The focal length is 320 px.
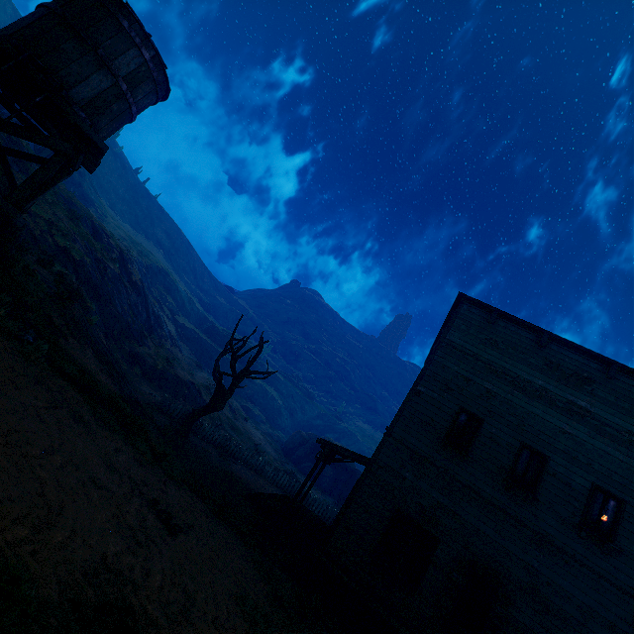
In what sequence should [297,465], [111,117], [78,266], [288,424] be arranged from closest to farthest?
[111,117]
[78,266]
[297,465]
[288,424]

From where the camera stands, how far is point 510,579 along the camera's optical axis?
28.1ft

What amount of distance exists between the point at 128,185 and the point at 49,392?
266ft

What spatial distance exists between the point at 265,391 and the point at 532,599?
5340cm

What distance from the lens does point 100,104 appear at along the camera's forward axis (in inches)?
292

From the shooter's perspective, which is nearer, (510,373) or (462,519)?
(462,519)

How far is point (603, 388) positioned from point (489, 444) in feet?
14.0

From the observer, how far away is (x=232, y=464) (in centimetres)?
1734

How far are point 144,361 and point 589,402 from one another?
78.8 feet

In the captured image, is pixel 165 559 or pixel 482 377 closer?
pixel 165 559

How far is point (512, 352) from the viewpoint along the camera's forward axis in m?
11.3

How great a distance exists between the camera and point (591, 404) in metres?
10.2

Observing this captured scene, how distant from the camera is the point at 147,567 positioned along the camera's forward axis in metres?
3.97

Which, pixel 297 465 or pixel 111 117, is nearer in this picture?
pixel 111 117

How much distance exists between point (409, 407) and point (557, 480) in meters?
4.58

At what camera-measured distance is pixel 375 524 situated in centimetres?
954

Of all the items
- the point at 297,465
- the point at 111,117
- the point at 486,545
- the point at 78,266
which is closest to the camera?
the point at 111,117

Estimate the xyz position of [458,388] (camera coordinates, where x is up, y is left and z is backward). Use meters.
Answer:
(-2.49, -4.90, -11.01)

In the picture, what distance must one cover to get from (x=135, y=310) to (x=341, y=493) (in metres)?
27.9

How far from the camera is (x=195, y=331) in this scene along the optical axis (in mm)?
50531

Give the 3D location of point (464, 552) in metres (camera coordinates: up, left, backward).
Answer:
(-6.66, -4.16, -8.97)

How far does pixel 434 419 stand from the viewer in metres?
10.6

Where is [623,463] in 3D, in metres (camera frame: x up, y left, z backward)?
(-4.34, -9.11, -9.42)
